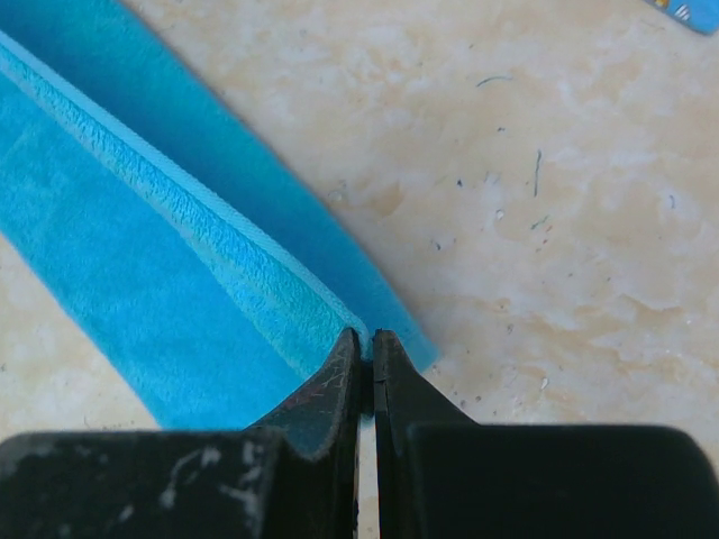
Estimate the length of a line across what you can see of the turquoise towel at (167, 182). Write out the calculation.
Real size ≈ 13.7 cm
Edge pixels: (47, 285), (239, 122)
Size in pixels = √((239 - 47)² + (285 - 122)²) = 252 px
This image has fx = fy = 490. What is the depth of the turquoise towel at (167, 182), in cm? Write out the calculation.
Depth = focal length × real size / size in pixels = 490 × 13.7 / 252 = 26.6 cm
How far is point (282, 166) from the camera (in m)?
0.26
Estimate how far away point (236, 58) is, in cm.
27.0
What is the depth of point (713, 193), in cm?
23.4
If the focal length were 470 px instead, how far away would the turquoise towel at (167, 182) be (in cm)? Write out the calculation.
Depth = focal length × real size / size in pixels = 470 × 13.7 / 252 = 25.6 cm
